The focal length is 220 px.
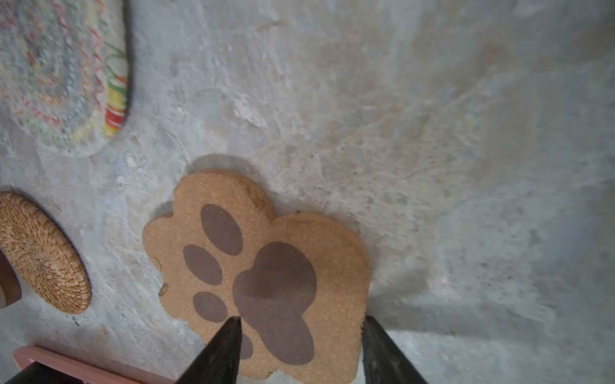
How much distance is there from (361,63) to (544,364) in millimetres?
118

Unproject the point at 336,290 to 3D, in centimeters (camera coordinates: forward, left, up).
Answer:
(8.8, -1.7, -3.2)

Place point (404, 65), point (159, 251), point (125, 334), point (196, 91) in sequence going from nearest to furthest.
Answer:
1. point (404, 65)
2. point (196, 91)
3. point (159, 251)
4. point (125, 334)

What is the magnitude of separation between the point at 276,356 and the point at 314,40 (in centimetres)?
13.3

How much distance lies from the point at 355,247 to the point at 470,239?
0.037 metres

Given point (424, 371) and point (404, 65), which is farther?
point (424, 371)

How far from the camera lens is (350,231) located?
0.276 feet

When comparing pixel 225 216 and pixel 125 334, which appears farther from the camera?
pixel 125 334

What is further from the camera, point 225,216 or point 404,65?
point 225,216

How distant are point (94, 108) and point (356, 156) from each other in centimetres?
11.7

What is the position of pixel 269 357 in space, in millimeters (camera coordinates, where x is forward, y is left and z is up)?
(117, 14, -76)

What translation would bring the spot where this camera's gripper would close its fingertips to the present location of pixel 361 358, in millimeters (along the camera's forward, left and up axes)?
(10, -33, -18)

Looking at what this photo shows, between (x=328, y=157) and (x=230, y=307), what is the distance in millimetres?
88

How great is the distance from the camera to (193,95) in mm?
88

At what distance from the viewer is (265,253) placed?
94mm

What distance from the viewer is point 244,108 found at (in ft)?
0.271

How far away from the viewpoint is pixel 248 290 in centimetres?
10.4

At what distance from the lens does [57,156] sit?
0.131 metres

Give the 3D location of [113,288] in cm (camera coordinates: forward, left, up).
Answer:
(16.4, 13.8, -5.7)

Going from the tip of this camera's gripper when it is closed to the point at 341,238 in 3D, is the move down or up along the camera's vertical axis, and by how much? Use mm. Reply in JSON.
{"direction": "up", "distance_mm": 39}

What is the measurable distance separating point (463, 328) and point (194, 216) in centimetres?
12.1

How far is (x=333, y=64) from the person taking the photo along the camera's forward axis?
0.068 m

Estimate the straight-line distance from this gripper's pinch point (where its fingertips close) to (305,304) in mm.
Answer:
12

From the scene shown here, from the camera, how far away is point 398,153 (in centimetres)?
7.1

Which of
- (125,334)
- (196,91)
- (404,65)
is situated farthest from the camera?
(125,334)

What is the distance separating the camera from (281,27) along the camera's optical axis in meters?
0.069

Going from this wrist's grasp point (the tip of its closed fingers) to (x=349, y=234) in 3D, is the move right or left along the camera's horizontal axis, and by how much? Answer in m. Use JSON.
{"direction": "right", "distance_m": 0.021}
